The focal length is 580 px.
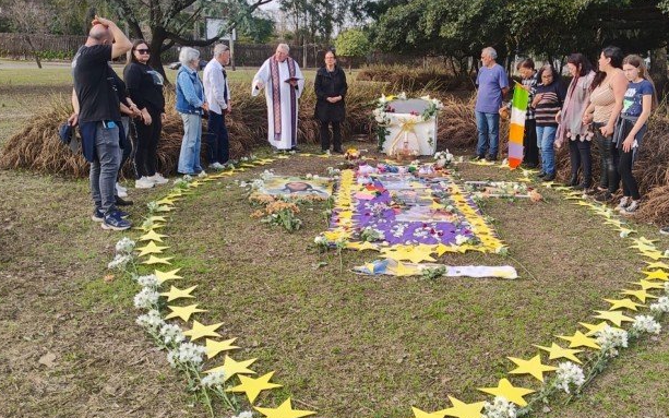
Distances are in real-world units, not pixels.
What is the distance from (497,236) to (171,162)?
4513 mm

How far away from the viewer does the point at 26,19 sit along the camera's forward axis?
3436 cm

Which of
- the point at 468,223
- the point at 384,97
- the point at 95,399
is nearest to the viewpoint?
the point at 95,399

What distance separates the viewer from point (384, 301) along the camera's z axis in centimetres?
384

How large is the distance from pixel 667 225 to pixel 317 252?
3.53m

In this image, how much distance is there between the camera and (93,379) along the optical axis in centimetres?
298

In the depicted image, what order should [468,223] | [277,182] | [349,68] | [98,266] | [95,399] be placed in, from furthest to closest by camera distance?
[349,68], [277,182], [468,223], [98,266], [95,399]

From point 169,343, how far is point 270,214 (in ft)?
8.21

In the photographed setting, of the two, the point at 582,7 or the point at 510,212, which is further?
the point at 582,7

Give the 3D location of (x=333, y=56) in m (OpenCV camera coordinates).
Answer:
(-0.01, -2.30, 8.85)

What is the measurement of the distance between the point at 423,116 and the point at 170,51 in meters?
30.1

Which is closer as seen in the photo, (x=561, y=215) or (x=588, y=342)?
(x=588, y=342)

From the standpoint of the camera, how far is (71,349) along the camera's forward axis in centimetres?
326

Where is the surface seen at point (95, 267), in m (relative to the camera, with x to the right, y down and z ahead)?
(-1.76, 0.44, 4.43)

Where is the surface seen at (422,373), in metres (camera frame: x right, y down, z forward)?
(0.46, 0.86, 3.00)

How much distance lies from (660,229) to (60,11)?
1598cm

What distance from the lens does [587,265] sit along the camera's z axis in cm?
453

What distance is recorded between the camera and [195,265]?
14.7ft

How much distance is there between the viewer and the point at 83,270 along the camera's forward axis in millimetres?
4389

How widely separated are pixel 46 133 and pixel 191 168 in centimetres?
181

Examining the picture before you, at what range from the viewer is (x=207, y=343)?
329 centimetres

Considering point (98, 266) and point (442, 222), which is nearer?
point (98, 266)

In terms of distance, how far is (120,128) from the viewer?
570 cm
